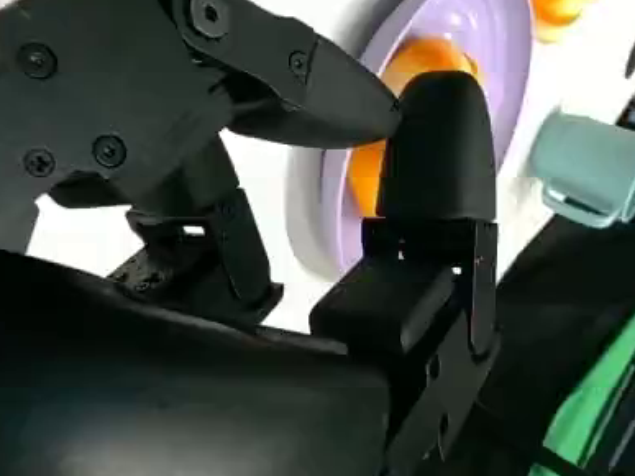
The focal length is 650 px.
<question>The spot at (578, 36) and the spot at (581, 189): distance in centimetres? Don't use digits.</question>
<answer>thirteen centimetres</answer>
<question>The spot at (297, 265) and the spot at (593, 68): distance in centimetres? Don't use digits.</question>
<answer>forty-two centimetres</answer>
<question>The spot at (594, 25) and the spot at (619, 332): distance in centimetres? Don't use digits.</question>
<answer>fifty-five centimetres</answer>
<question>What depth would a depth sensor at the camera report for the spot at (621, 411) in centimetres? Don't use digits.</question>
<answer>one hundred twenty-eight centimetres</answer>
